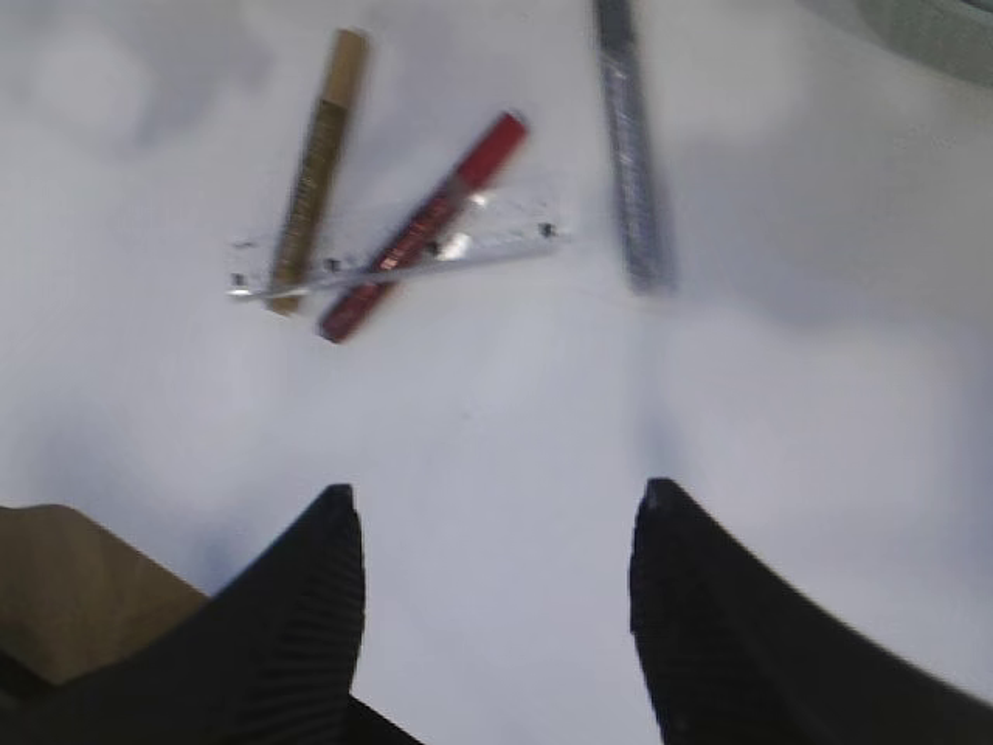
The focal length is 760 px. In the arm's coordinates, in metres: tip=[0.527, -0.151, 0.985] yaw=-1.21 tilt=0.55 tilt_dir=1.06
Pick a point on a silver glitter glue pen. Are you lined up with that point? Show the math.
Silver glitter glue pen: at (646, 259)
Where the gripper would land: (660, 399)
Error right in the picture ≈ -0.004 m
Error up in the picture ≈ 0.054 m
Picture right, in the arm's axes = (cos(yaw), sin(yaw)) = (cos(-1.21), sin(-1.21)) = (0.353, -0.936)
Picture up, in the arm's axes = (-sin(yaw), cos(yaw)) = (0.936, 0.353)
Move = error right × picture right + error up × picture up = -0.004 × (0.353, -0.936) + 0.054 × (0.936, 0.353) = (0.049, 0.023) m
Target = tip + move = (0.527, -0.151) + (0.049, 0.023) = (0.576, -0.128) m
Distance to move = √(0.049² + 0.023²) = 0.054 m
Lined up (within 0.02 m)? 0.054 ≥ 0.02, so no
